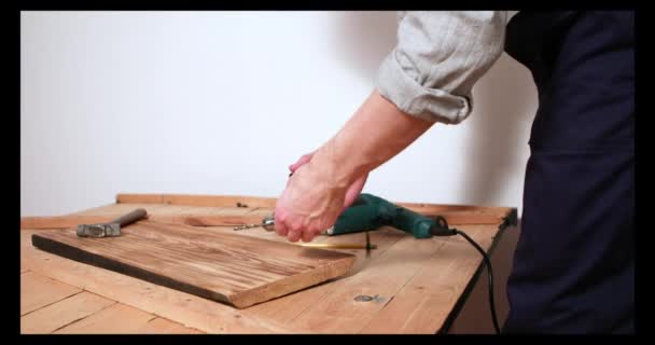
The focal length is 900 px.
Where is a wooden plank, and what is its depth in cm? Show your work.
Position in the image: (272, 203)
Endpoints: (116, 196), (511, 209)
Apparent size = sqrt((511 - 116)^2 + (209 - 196)^2) = 395 px
Real size ≈ 112.4 cm
Depth = focal length * real size / apparent size = 900 * 112.4 / 395 = 256.1 cm
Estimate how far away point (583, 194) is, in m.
1.426
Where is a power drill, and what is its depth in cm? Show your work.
Position in the image: (389, 217)
Endpoints: (340, 215), (456, 231)
Apparent size = sqrt((456 - 340)^2 + (231 - 215)^2) = 117 px
Real size ≈ 26.7 cm
Depth = focal length * real size / apparent size = 900 * 26.7 / 117 = 205.4 cm
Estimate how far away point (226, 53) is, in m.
2.611
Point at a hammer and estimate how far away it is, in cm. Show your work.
Position in the image: (110, 225)
Endpoints: (78, 235), (145, 214)
Apparent size = sqrt((145 - 78)^2 + (235 - 214)^2) = 70 px
Real size ≈ 15.3 cm
Depth = focal length * real size / apparent size = 900 * 15.3 / 70 = 196.7 cm
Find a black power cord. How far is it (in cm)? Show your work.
Position in the image: (451, 232)
Endpoints: (441, 216), (499, 333)
Apparent size = sqrt((499 - 441)^2 + (333 - 216)^2) = 131 px
Real size ≈ 29.4 cm
Depth = focal length * real size / apparent size = 900 * 29.4 / 131 = 202.0 cm
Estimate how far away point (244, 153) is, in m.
2.639
